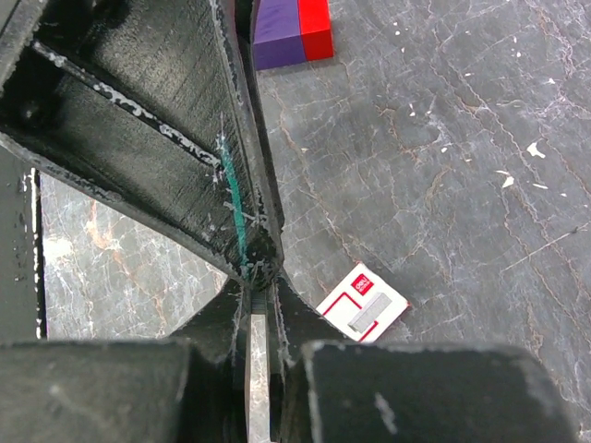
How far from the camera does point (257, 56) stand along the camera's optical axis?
276 mm

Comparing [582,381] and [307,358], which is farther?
[582,381]

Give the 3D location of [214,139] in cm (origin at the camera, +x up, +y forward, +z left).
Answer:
(2.1, 10.0, 2.1)

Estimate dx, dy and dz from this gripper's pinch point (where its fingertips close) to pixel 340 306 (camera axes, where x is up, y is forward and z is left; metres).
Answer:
(-0.033, 0.091, -0.040)

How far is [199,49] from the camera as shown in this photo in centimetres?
9.4

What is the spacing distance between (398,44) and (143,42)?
0.229 meters

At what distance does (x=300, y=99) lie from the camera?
0.929ft

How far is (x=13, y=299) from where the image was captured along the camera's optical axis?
0.945 ft

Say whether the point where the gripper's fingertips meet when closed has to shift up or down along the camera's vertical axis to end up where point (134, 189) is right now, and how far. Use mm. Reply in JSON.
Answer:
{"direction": "up", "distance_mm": 26}

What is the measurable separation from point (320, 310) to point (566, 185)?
0.164 metres

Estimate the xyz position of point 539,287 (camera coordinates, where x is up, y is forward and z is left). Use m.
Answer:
(-0.038, 0.241, -0.141)

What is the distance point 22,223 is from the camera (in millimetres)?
298

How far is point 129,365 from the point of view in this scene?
0.031 metres

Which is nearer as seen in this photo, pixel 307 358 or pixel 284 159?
pixel 307 358

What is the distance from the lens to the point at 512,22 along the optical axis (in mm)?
271

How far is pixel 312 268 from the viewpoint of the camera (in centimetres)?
26.1

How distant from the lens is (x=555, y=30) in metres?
0.266

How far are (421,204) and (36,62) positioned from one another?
0.734 ft

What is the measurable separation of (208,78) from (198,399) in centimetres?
8.0

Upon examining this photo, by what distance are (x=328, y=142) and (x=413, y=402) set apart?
25.3cm

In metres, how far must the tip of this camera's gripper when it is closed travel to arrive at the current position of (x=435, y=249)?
0.144

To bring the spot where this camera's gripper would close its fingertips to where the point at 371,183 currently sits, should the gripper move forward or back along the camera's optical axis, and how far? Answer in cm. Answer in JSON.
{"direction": "forward", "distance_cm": 11.7}

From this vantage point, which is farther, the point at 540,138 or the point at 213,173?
the point at 540,138

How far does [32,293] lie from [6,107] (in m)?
0.257

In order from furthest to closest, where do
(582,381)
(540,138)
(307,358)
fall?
1. (540,138)
2. (582,381)
3. (307,358)

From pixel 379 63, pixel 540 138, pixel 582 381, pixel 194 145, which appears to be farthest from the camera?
pixel 379 63

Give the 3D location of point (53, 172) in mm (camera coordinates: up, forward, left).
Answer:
(12, 90, 57)
